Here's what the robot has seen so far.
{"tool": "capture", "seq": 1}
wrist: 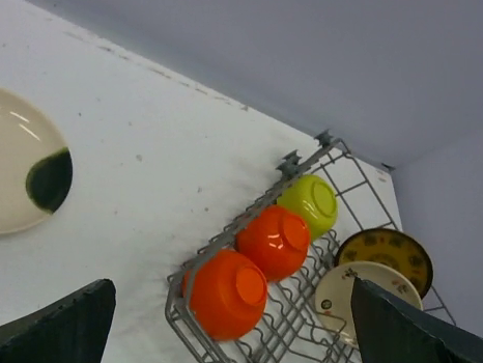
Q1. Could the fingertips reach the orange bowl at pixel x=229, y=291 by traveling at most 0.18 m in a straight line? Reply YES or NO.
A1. NO

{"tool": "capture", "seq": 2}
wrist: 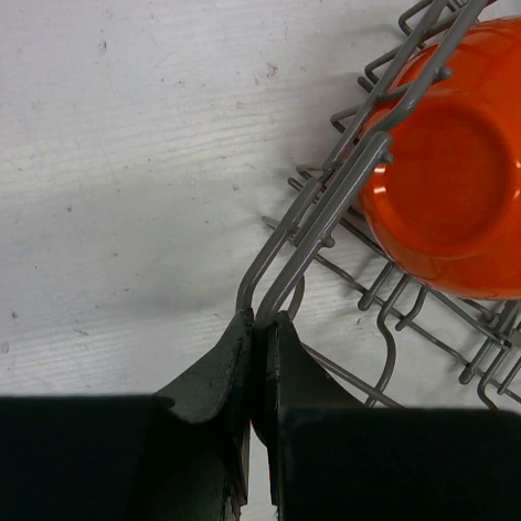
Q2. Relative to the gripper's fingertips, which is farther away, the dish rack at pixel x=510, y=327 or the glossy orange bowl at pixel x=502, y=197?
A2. The dish rack

